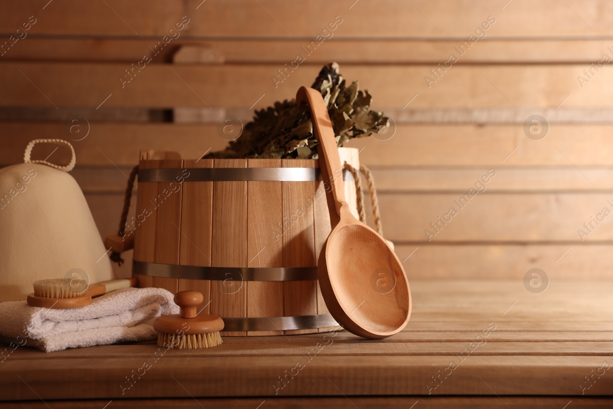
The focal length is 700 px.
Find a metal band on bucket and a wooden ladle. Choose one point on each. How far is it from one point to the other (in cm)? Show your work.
Metal band on bucket: pixel (236, 174), depth ≈ 99.8 cm
Wooden ladle: pixel (355, 250), depth ≈ 101.0 cm
Gap across the image ≈ 20.1 cm
Depth gap = 101.0 - 99.8 = 1.2 cm
Straight-line distance = sqrt(gap across the image^2 + depth gap^2) = sqrt(20.1^2 + 1.2^2) = 20.1 cm
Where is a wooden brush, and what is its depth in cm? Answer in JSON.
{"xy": [72, 292], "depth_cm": 95.6}
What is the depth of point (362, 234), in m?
1.010
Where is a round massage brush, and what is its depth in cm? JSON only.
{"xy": [188, 325], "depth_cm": 93.6}
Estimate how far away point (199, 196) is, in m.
1.010
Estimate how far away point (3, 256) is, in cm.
104.5
